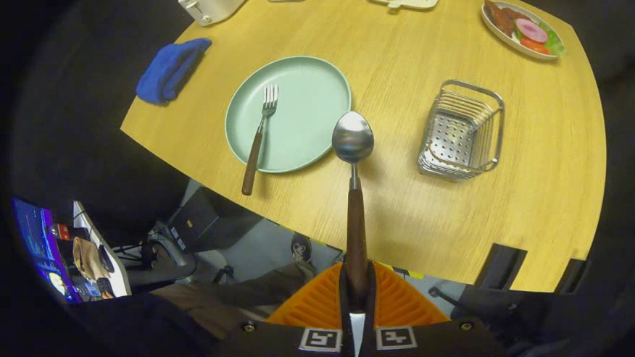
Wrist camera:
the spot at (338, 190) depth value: 325 millimeters
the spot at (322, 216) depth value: 326 millimeters
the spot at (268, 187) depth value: 357 millimeters
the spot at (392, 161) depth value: 309 millimeters
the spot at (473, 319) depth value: 60 millimeters
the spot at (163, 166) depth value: 1240 millimeters
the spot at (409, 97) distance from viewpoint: 316 millimeters
